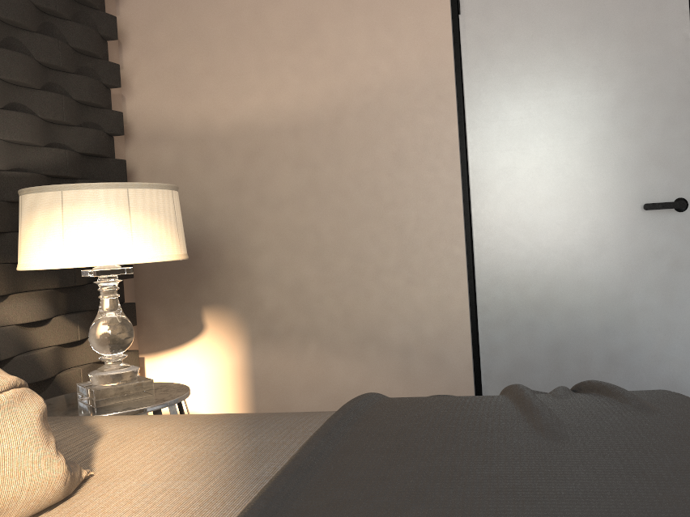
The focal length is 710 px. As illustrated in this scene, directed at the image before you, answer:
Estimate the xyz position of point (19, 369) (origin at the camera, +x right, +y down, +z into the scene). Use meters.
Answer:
(-1.04, 0.35, 2.47)

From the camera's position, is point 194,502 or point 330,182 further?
point 330,182

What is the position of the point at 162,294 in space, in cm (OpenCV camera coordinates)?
(-79, 15, 328)

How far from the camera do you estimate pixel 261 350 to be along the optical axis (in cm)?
318

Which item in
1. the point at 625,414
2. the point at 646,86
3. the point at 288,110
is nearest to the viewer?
the point at 625,414

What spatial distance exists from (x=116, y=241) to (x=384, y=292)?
4.17 feet

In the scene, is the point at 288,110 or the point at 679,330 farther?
the point at 288,110

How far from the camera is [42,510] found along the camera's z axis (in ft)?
2.91

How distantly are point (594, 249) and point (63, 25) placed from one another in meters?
2.23

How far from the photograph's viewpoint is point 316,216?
10.1 ft

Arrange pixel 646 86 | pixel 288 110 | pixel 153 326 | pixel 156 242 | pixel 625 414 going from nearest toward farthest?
1. pixel 625 414
2. pixel 156 242
3. pixel 646 86
4. pixel 288 110
5. pixel 153 326

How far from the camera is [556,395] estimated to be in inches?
47.9

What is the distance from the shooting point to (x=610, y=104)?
2806 millimetres

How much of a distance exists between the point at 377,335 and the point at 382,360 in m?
0.11

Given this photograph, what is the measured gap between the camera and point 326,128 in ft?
10.0

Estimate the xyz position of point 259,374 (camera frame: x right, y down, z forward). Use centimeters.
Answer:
(-36, 50, 318)

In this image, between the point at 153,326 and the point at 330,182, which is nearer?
the point at 330,182

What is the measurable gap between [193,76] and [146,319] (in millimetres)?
1087

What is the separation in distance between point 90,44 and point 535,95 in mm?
1777

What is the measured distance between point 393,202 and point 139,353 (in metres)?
1.32

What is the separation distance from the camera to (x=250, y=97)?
314 cm

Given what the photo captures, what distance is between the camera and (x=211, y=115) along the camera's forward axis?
3.19m

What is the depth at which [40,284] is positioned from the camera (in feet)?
8.57
